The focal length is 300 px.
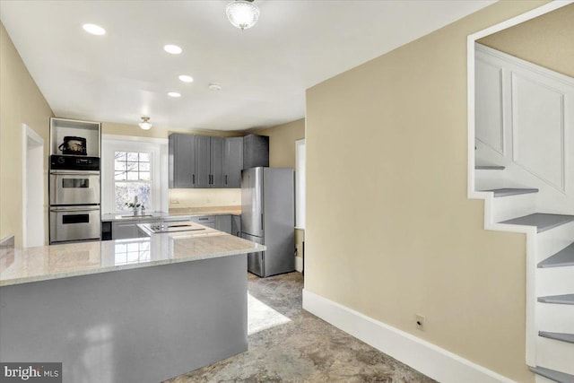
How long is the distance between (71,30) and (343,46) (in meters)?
1.97

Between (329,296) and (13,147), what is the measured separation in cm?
300

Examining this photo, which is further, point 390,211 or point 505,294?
point 390,211

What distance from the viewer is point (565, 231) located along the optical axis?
1.99m

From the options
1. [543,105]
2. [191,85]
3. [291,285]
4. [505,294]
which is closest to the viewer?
[505,294]

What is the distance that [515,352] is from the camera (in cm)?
176

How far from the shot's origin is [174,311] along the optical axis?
216 centimetres

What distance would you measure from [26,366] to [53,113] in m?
3.89

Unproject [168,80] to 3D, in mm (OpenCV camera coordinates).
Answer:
(-1219, -1141, 3098)

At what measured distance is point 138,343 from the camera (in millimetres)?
2021

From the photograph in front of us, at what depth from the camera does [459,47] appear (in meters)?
2.01

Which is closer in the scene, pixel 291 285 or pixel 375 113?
pixel 375 113

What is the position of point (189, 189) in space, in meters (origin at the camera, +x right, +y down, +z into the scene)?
(-1.85, -0.03, 5.73)

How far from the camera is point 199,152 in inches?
215

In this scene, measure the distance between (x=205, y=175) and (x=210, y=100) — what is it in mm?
1990

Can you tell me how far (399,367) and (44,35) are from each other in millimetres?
3594

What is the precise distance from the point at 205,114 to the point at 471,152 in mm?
3659

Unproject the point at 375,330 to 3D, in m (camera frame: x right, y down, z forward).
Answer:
(0.75, 1.19, 2.58)

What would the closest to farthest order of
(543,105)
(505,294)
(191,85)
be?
1. (505,294)
2. (543,105)
3. (191,85)

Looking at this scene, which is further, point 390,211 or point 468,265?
point 390,211

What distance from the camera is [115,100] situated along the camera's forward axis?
12.5 ft

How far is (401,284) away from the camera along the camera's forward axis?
2.39 meters

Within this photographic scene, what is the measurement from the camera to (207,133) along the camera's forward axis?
233 inches
